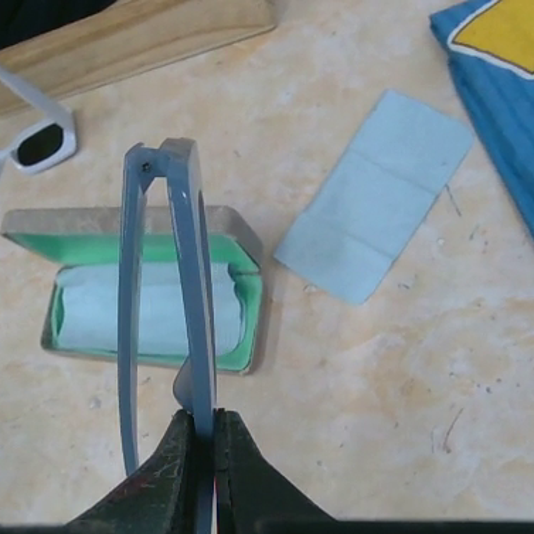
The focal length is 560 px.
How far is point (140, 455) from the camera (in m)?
0.372
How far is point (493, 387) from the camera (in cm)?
31.0
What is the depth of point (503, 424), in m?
0.305
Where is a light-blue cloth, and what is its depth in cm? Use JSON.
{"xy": [405, 152], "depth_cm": 35.6}
